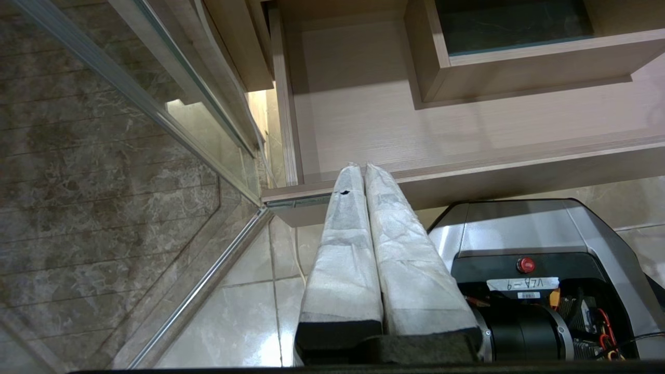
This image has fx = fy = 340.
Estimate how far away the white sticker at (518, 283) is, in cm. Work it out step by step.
True span ~ 12.1 cm
Endpoints: (488, 285), (558, 282)
Span in the image = sqrt((558 - 488)**2 + (285 - 282)**2) = 70 px
Distance from the camera = focal length * true span / span in the image = 340 * 12.1 / 70 = 58.8 cm
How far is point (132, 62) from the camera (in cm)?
30.6
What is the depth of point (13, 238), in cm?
80.0
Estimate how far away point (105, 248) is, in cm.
78.5
